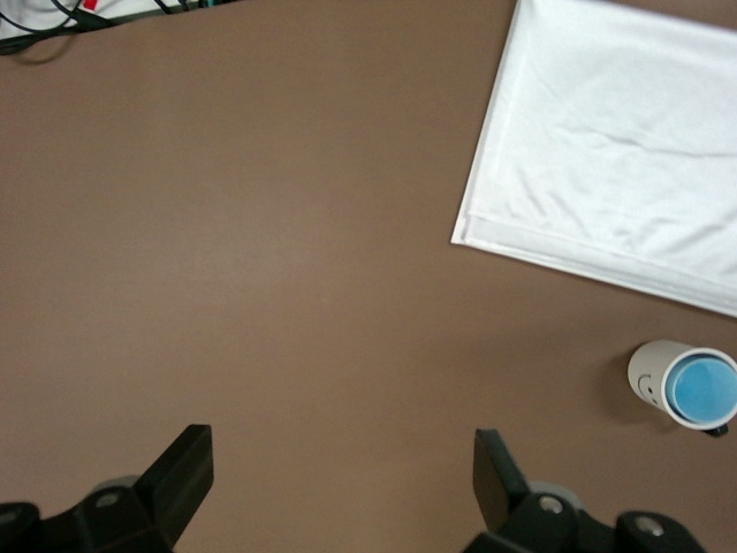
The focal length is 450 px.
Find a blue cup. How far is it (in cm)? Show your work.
Position in the image: (703, 380)
Edge pixels: (700, 354), (700, 424)
Span in pixels = 424 - 354 = 70 px
True span ≈ 8.1 cm
Depth = focal length * true span / span in pixels = 450 * 8.1 / 70 = 52.1 cm
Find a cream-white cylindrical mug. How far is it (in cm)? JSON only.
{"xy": [659, 360], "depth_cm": 54.4}
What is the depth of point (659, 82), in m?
0.58
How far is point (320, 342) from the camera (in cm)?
61.8
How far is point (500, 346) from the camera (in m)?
0.61
